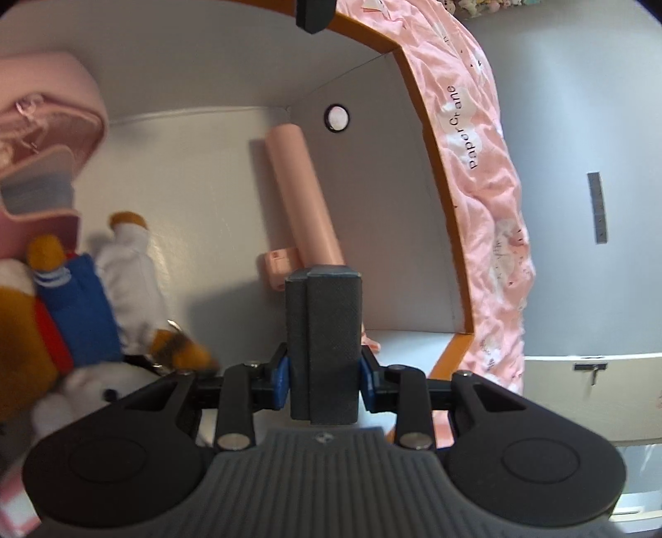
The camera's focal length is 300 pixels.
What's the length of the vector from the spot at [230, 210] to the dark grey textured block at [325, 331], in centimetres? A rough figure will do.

approx. 12 centimetres

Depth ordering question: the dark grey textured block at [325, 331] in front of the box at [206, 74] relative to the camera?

yes

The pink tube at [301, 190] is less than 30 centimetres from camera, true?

yes

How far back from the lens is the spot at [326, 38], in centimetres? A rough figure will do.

approx. 14 centimetres

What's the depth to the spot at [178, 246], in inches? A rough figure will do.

approx. 7 inches

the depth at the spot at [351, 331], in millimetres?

approx. 112 millimetres

